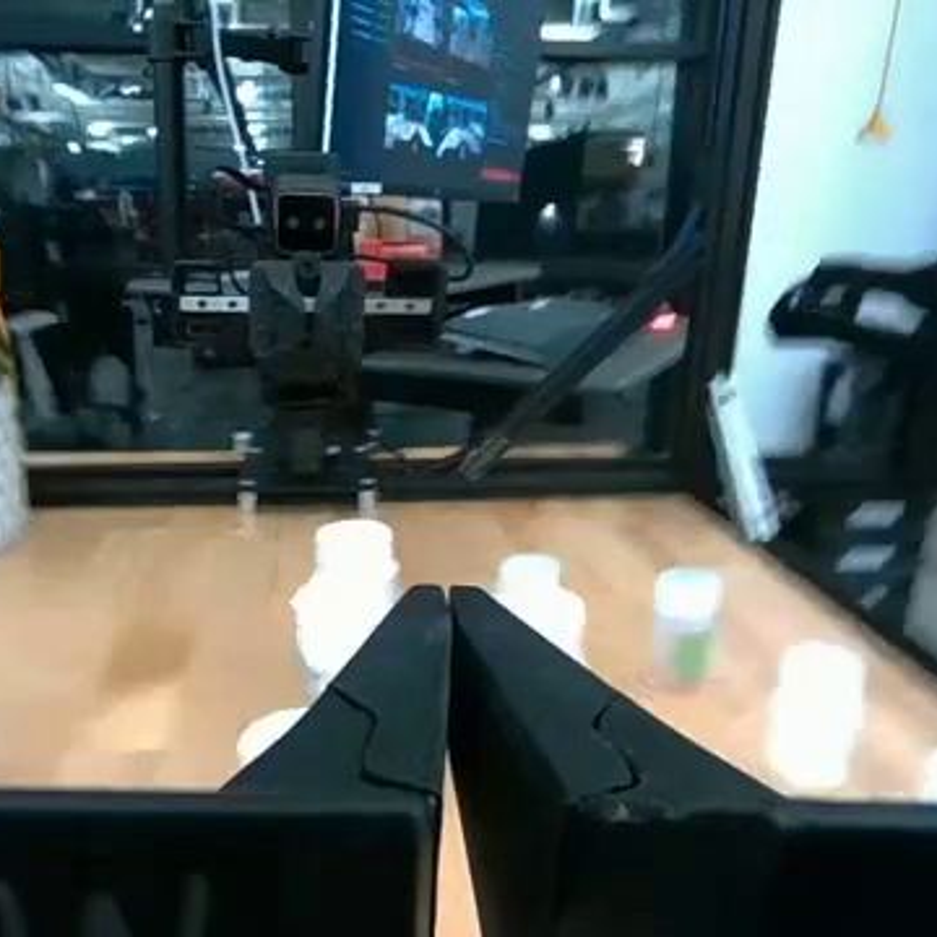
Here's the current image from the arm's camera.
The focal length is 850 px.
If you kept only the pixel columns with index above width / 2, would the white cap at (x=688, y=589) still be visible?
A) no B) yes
B
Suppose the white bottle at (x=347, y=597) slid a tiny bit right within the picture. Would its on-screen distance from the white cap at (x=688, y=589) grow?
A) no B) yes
A
